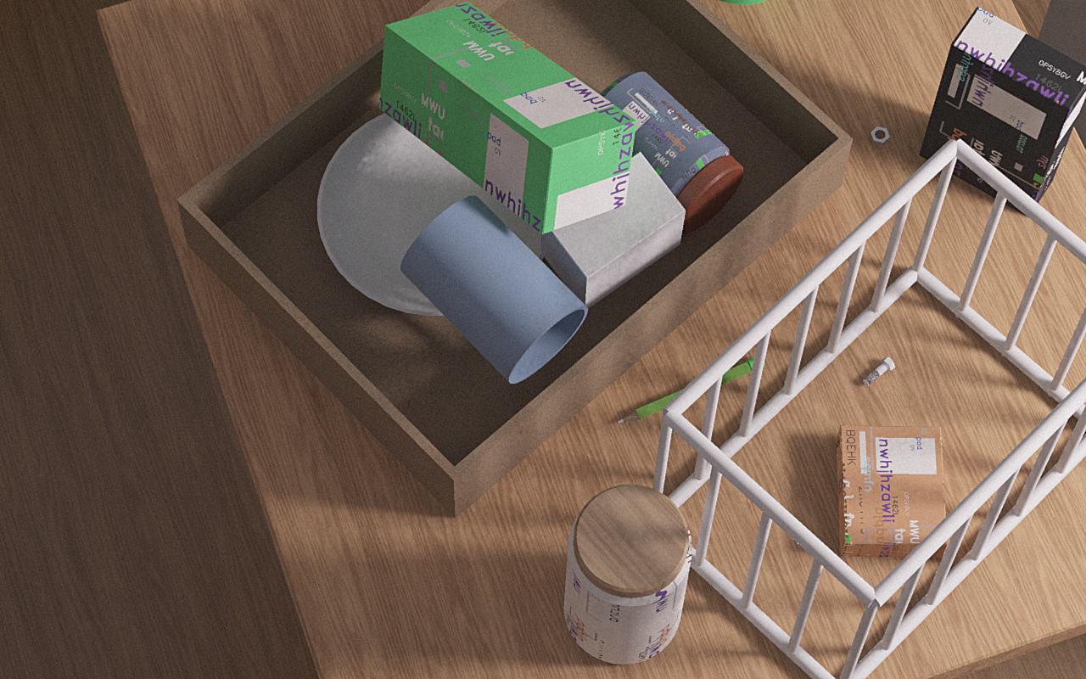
What is the distance between the camera and the jar near (677, 148)? Reply in plain English.
The distance between the lens and the jar near (677, 148) is 2.05 metres.
Quick sanity check: the nut near (879, 131) more than 1 metre out from the camera?
yes
Is the mug near (493, 288) at a shallower depth than the point at (1037, 19)?
yes
how far apart the point at (84, 213) and the nut near (879, 131)
Reply in plain English.
The distance separating the point at (84, 213) and the nut near (879, 131) is roughly 0.98 metres.
